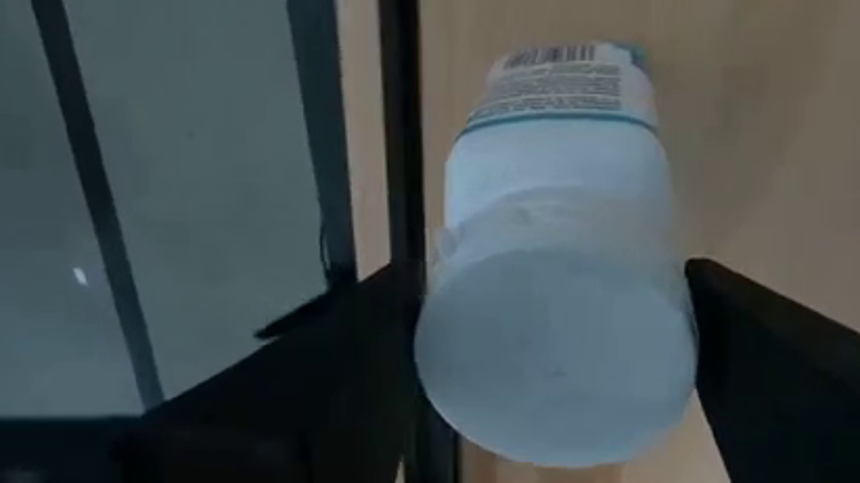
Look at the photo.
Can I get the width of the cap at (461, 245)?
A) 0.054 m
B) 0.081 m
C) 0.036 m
C

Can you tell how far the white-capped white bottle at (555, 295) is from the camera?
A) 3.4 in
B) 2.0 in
A

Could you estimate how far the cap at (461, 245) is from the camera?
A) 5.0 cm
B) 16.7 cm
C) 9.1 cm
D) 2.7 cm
C

